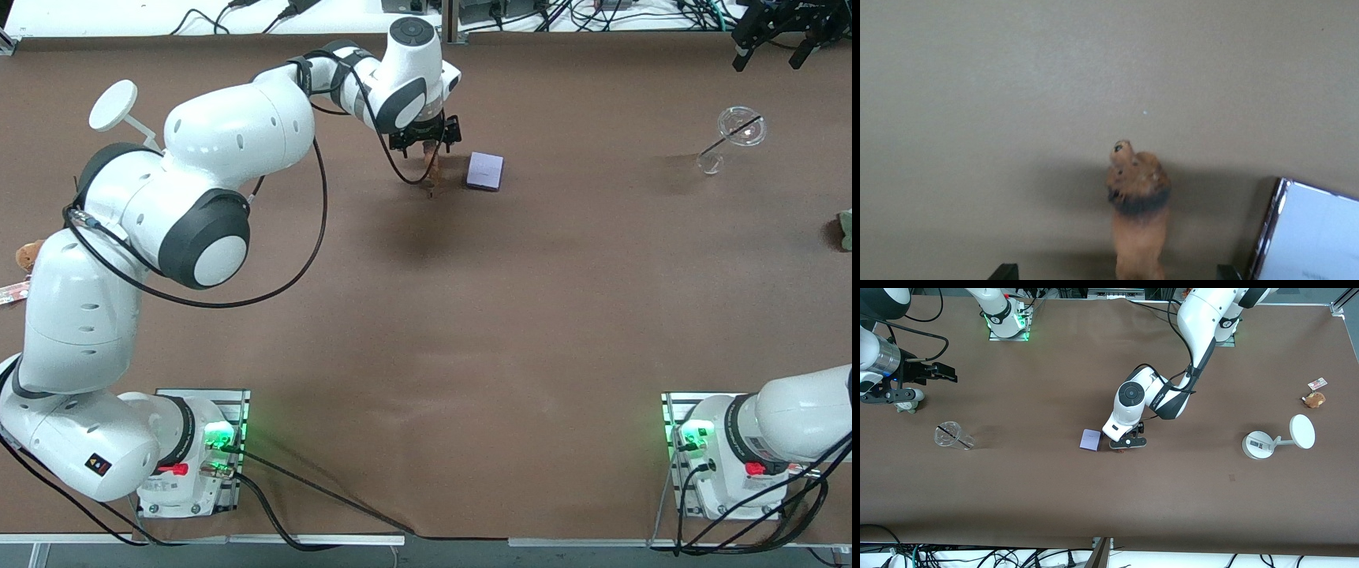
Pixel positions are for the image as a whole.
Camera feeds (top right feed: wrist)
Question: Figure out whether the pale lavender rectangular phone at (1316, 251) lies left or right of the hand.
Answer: right

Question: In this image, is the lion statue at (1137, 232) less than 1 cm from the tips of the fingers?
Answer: no

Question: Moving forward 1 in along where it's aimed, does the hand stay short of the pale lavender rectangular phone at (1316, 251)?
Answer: yes

